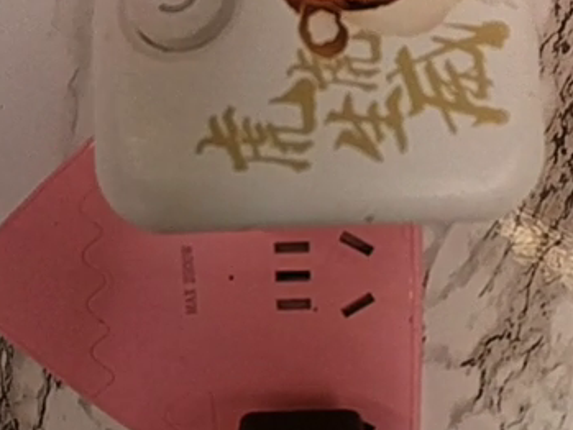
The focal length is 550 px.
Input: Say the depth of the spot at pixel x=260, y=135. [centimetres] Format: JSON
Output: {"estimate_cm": 6.3}
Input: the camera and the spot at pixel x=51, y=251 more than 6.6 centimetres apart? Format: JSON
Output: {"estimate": true}
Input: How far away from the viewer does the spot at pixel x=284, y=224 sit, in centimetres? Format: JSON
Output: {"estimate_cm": 6.4}
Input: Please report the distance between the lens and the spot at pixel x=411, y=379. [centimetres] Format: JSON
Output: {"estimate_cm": 11.9}
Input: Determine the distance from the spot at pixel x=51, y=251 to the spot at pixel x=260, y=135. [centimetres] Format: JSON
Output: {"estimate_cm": 8.6}
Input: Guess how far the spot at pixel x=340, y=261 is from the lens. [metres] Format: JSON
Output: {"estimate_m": 0.120}
